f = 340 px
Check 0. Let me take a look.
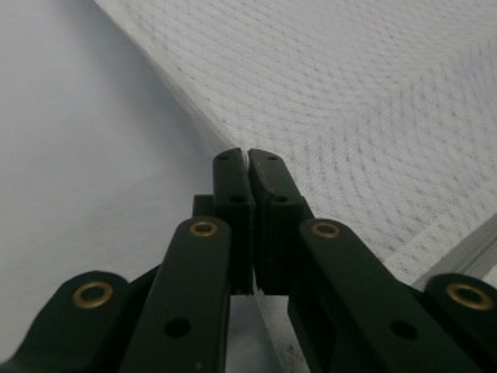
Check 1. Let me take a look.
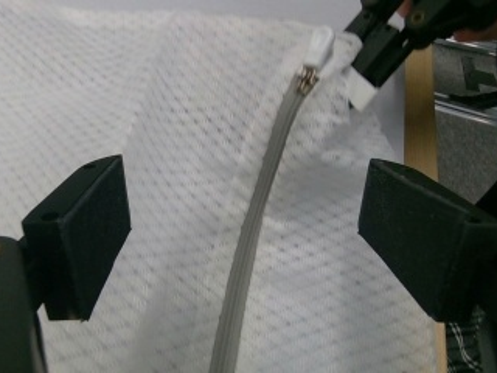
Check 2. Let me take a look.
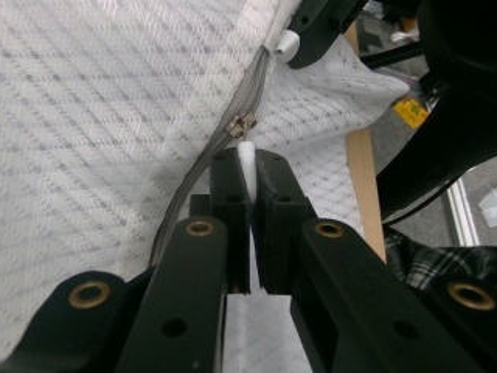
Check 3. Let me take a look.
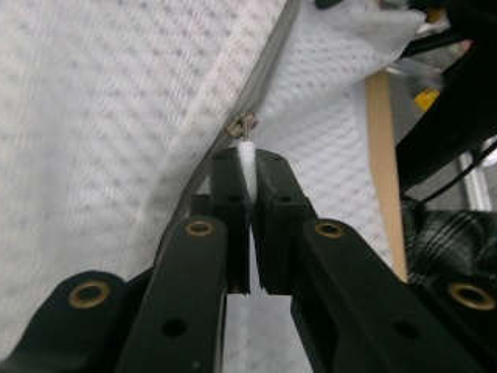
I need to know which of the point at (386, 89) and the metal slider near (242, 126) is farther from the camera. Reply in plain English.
The point at (386, 89), it's more distant.
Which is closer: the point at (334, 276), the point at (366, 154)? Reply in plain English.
The point at (334, 276), it seems.
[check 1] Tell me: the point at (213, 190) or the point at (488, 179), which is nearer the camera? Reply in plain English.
It looks like the point at (213, 190) is nearer.
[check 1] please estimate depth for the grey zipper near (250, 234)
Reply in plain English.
Estimated at 171 mm.
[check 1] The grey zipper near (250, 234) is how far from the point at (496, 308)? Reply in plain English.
Around 109 mm, point to point.
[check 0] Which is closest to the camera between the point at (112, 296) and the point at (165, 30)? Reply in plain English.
The point at (112, 296) is nearer the lens.
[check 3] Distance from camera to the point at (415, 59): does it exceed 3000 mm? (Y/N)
N
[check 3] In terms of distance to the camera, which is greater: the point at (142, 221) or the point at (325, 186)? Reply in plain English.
That's the point at (325, 186).
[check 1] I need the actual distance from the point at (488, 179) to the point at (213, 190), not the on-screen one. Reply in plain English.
Around 1230 mm.
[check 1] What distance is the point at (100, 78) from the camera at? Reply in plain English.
202 mm from the camera.
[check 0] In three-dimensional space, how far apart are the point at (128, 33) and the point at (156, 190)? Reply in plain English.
It comes to 78 mm.
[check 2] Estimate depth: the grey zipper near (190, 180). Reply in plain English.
The depth is 136 mm.
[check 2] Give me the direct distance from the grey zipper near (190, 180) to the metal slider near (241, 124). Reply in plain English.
Straight line: 31 mm.
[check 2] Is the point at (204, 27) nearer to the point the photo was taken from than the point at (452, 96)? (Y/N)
Y
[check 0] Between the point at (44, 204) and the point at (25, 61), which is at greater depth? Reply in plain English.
That's the point at (25, 61).
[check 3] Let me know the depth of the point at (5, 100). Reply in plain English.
It's roughly 120 mm from the lens.
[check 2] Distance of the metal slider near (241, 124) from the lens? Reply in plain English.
The depth is 137 mm.
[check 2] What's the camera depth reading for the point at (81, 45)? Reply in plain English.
Depth: 126 mm.
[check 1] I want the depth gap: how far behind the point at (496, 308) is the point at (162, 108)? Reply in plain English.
102 mm, approximately.
